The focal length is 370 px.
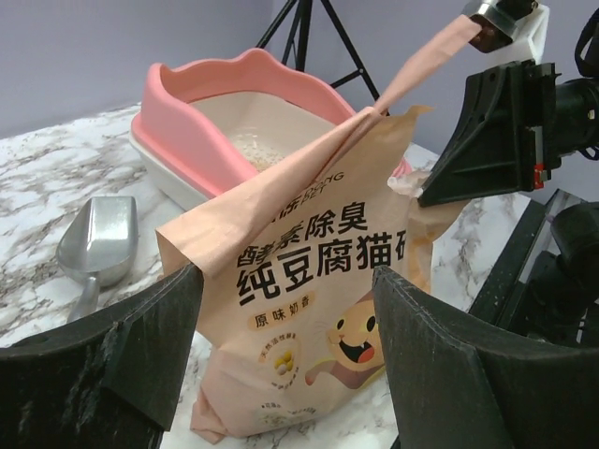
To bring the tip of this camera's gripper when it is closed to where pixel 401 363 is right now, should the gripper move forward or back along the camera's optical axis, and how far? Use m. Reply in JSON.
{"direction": "back", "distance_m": 0.038}

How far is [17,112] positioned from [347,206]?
2.071ft

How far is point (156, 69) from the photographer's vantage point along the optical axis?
462mm

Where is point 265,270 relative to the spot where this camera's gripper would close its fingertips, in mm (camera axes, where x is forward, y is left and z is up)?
(86, 17, -8)

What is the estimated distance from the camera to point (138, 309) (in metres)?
0.097

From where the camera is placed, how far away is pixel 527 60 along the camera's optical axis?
0.280m

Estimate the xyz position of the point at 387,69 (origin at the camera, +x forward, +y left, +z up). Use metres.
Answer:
(0.782, -0.182, 0.342)

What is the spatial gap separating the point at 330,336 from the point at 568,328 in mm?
358

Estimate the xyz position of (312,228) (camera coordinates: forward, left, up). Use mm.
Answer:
(238, -7, 0)

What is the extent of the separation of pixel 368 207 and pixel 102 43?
63.4 cm

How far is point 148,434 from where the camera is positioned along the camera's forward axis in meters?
0.100

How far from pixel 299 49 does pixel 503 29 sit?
489 millimetres

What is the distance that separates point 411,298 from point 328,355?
0.631ft

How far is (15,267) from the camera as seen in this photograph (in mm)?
412

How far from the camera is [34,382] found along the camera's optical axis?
58 mm

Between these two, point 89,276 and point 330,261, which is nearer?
point 330,261

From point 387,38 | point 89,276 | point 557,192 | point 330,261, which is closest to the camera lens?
point 330,261

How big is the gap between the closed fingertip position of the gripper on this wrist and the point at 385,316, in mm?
42

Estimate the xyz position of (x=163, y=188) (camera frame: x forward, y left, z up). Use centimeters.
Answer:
(51.6, 19.6, 5.7)

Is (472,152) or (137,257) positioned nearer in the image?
(472,152)

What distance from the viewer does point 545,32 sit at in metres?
0.287

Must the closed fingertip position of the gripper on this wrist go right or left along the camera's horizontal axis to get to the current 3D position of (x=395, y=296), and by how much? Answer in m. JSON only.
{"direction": "right", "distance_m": 0.036}

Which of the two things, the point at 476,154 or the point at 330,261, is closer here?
the point at 330,261

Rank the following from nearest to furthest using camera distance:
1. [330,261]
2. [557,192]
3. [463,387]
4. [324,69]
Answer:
[463,387] < [330,261] < [557,192] < [324,69]

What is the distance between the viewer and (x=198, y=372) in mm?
355

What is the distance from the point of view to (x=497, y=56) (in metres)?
0.310

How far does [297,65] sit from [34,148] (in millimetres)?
484
